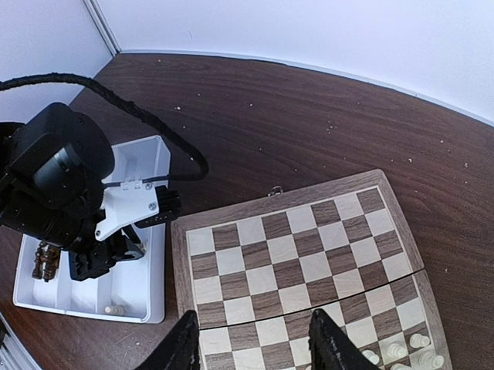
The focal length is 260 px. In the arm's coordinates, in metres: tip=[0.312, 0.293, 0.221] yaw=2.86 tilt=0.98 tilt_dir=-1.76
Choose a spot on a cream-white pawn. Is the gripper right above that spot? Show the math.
Cream-white pawn: pixel (395, 350)
Where the gripper would land: (279, 326)
Gap right in the image ≈ 0.125 m
Gap up in the image ≈ -0.045 m
Image right, in the arm's axes = (cos(yaw), sin(yaw)) = (cos(2.86), sin(2.86)) = (-0.961, 0.278)
Image up, in the arm's axes = (-sin(yaw), cos(yaw)) = (-0.278, -0.961)
Move = gap right · image right + gap up · image up = 0.125 · (-0.961, 0.278) + (-0.045) · (-0.278, -0.961) = (-0.108, 0.078) m
New position = tip + move = (0.312, 0.293) + (-0.108, 0.078) = (0.204, 0.371) m
Distance to move = √((-0.108)² + 0.078²) = 0.133 m
Lined up (within 0.02 m)? 0.133 ≥ 0.02, so no
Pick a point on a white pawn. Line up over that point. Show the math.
White pawn: pixel (419, 341)
Where the gripper would land: (279, 326)
Gap right in the image ≈ 0.154 m
Gap up in the image ≈ -0.041 m
Image right, in the arm's axes = (cos(yaw), sin(yaw)) = (cos(2.86), sin(2.86)) = (-0.961, 0.278)
Image up, in the arm's axes = (-sin(yaw), cos(yaw)) = (-0.278, -0.961)
Move = gap right · image right + gap up · image up = 0.154 · (-0.961, 0.278) + (-0.041) · (-0.278, -0.961) = (-0.137, 0.082) m
New position = tip + move = (0.312, 0.293) + (-0.137, 0.082) = (0.175, 0.375) m
Distance to move = √((-0.137)² + 0.082²) = 0.160 m
Lined up before the move (within 0.02 m)? 0.160 ≥ 0.02, so no
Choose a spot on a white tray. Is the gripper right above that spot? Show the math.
White tray: pixel (133, 285)
Where the gripper would land: (279, 326)
Gap right in the image ≈ -0.191 m
Gap up in the image ≈ 0.046 m
Image right, in the arm's axes = (cos(yaw), sin(yaw)) = (cos(2.86), sin(2.86)) = (-0.961, 0.278)
Image up, in the arm's axes = (-sin(yaw), cos(yaw)) = (-0.278, -0.961)
Move = gap right · image right + gap up · image up = -0.191 · (-0.961, 0.278) + 0.046 · (-0.278, -0.961) = (0.171, -0.097) m
New position = tip + move = (0.312, 0.293) + (0.171, -0.097) = (0.483, 0.196) m
Distance to move = √(0.171² + (-0.097)²) = 0.197 m
Lined up (within 0.02 m)? 0.197 ≥ 0.02, so no
